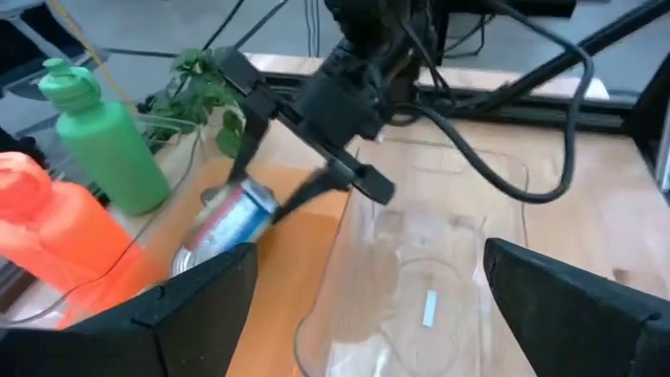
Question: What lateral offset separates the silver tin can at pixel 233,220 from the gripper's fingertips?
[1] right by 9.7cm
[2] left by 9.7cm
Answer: 2

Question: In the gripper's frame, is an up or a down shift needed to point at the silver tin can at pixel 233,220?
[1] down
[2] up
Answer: 1

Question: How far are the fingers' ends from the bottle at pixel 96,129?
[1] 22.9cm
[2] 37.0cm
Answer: 2

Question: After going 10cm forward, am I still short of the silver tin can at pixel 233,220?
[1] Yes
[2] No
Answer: 1

